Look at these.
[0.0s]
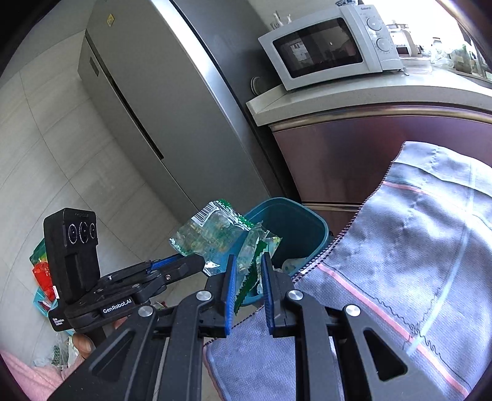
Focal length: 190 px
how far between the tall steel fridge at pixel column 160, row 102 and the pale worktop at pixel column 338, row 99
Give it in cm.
57.1

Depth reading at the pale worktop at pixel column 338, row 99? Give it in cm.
35.7

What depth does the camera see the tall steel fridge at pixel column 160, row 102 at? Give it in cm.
53.4

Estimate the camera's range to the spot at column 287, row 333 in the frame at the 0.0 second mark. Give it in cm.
6.6

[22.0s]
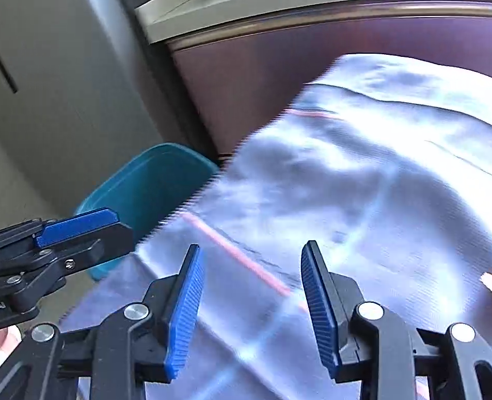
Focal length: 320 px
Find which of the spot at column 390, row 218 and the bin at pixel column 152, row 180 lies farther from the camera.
bin at pixel column 152, row 180

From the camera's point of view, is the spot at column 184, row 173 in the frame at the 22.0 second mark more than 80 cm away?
Nope.

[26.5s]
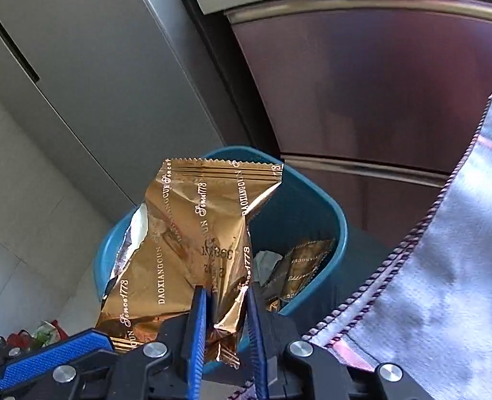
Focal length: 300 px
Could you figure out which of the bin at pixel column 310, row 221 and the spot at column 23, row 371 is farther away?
bin at pixel column 310, row 221

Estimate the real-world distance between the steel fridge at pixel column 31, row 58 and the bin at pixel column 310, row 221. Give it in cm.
74.3

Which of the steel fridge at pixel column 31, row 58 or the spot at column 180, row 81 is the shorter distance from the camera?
spot at column 180, row 81

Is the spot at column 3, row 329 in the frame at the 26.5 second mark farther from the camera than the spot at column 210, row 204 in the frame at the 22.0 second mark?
Yep.

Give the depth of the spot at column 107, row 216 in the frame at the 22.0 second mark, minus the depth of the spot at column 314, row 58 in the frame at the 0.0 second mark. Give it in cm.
-23.8

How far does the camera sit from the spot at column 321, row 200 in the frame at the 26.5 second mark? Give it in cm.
22.0

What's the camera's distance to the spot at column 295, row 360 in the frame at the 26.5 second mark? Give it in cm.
7.2

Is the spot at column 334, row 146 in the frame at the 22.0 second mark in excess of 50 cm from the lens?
Nope.

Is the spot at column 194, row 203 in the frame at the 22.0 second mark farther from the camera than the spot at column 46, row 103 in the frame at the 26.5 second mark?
Nope.

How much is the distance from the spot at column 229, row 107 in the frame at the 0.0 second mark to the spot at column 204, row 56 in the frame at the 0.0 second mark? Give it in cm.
18.7

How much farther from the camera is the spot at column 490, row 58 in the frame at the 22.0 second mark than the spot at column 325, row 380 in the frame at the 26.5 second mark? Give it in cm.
31.1

